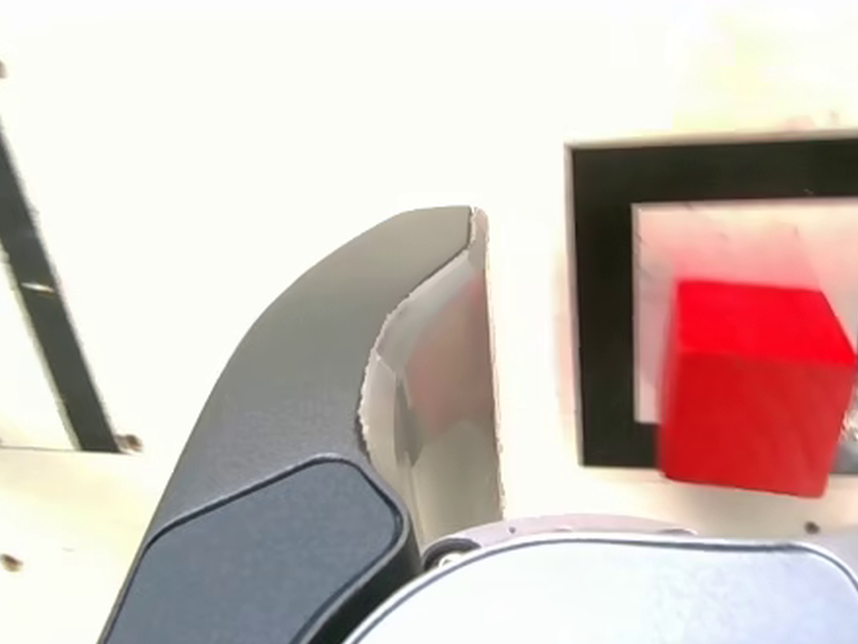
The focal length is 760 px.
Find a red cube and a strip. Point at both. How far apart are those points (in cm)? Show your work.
Red cube: pixel (755, 383), depth ≈ 17.9 cm
Strip: pixel (18, 268), depth ≈ 25.4 cm
Offset in the image plane ≈ 22.2 cm
Depth offset = 25.4 - 17.9 = 7.5 cm
Straight-line distance = √(offset in the image plane² + depth offset²) = √(22.2² + 7.5²) = 23.4 cm
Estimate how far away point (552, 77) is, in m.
0.196
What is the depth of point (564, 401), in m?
0.237
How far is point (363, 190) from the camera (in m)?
0.219
